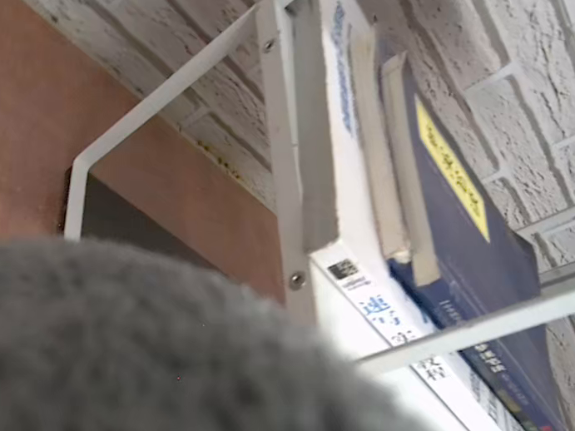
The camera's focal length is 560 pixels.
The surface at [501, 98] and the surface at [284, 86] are 41.4 centimetres apart.
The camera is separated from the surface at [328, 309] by 23.0 centimetres.
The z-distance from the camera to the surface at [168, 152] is 49.1 centimetres.
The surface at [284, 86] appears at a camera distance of 27.7 centimetres.
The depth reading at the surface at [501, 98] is 63.4 centimetres.
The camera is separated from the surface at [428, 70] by 59.7 centimetres.
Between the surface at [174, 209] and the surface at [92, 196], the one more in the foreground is the surface at [92, 196].
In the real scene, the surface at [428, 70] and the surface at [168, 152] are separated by 26.2 centimetres, point to point.
